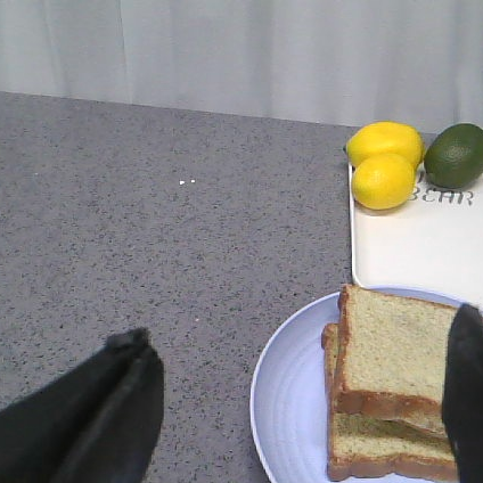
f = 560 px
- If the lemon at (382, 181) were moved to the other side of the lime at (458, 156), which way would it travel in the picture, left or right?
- right
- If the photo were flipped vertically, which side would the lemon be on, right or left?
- right
